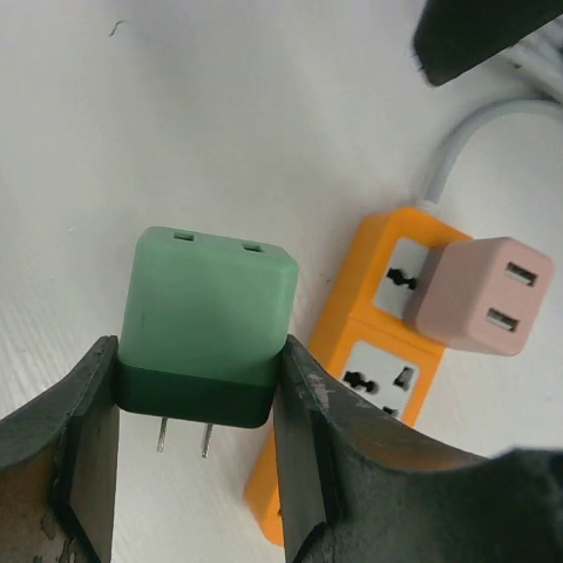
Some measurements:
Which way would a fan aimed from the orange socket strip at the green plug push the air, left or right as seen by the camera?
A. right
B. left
B
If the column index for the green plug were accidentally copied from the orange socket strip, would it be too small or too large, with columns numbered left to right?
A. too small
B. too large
B
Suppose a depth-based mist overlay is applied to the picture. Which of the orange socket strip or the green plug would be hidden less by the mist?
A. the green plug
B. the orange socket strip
A
